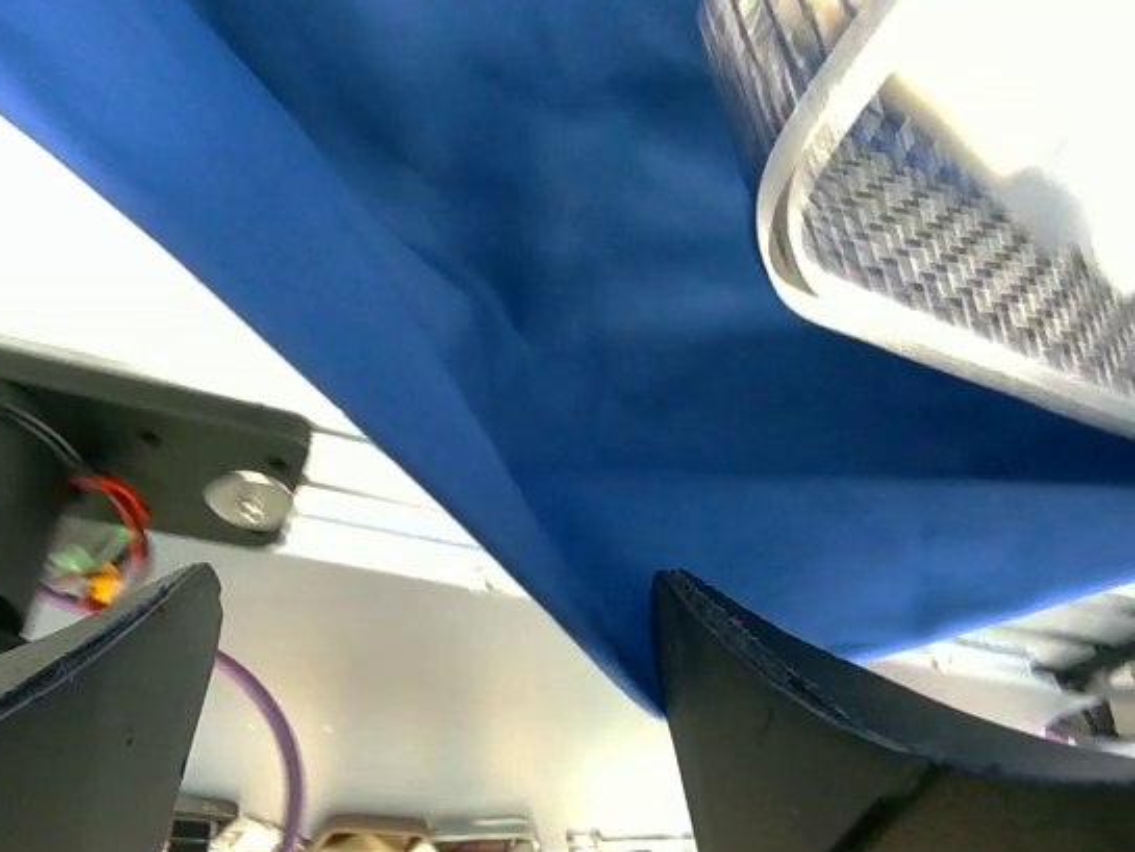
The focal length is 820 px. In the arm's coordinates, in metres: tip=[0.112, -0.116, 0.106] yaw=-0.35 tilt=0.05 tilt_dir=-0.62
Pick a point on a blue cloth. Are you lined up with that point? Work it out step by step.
Blue cloth: at (461, 190)
Where the gripper would land: (435, 298)
Error right in the picture ≈ 0.007 m
Error up in the picture ≈ 0.021 m
Picture right, in the arm's axes = (cos(yaw), sin(yaw)) = (cos(-0.35), sin(-0.35)) = (0.939, -0.343)
Picture up, in the arm's axes = (-sin(yaw), cos(yaw)) = (0.343, 0.939)
Move = error right · picture right + error up · picture up = 0.007 · (0.939, -0.343) + 0.021 · (0.343, 0.939) = (0.014, 0.017) m
Target = tip + move = (0.112, -0.116) + (0.014, 0.017) = (0.126, -0.099) m
Distance to move = √(0.014² + 0.017²) = 0.022 m
Lined up (within 0.02 m)? 0.022 ≥ 0.02, so no
